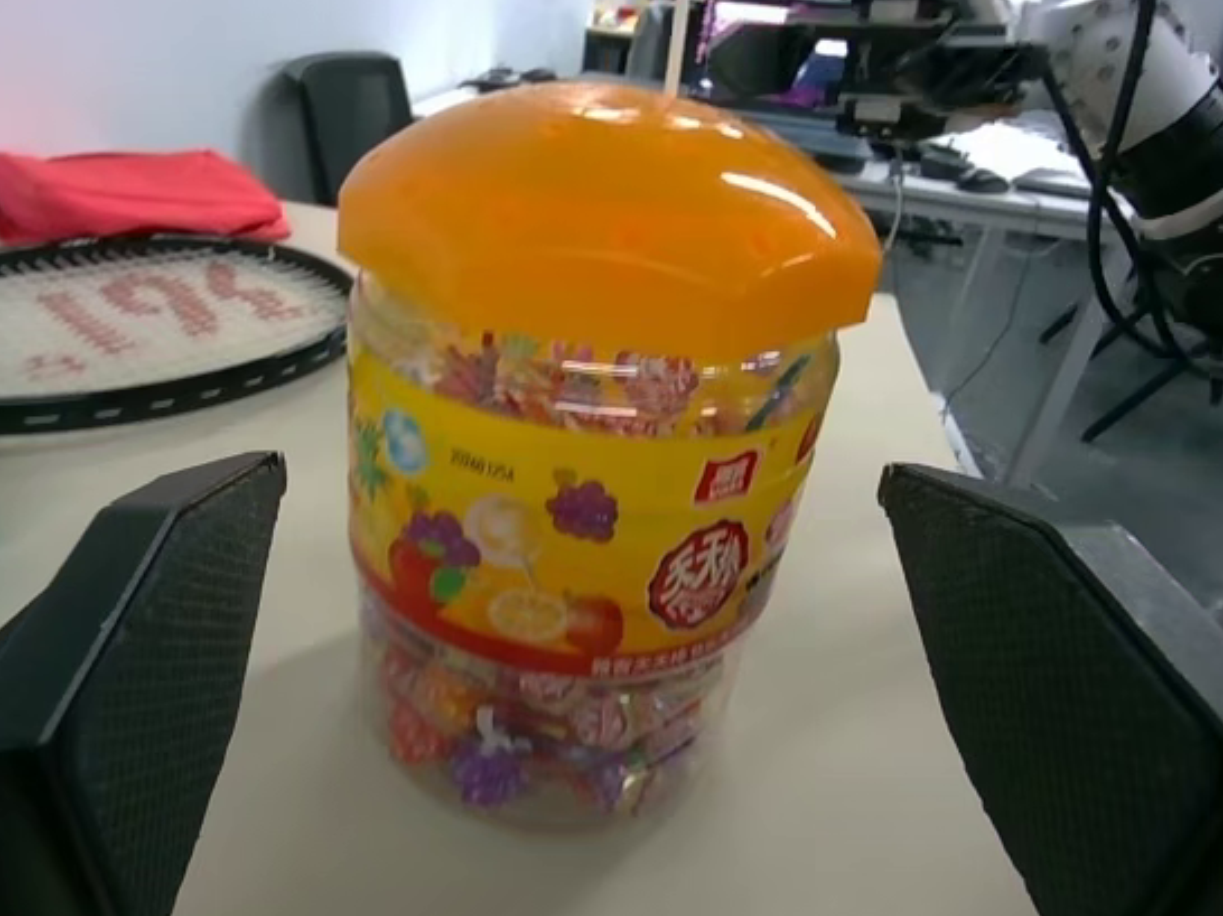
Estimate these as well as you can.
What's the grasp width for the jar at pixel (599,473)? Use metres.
0.112 metres

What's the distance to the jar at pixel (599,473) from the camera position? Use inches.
7.3 inches

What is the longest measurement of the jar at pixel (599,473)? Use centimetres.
19.0 centimetres

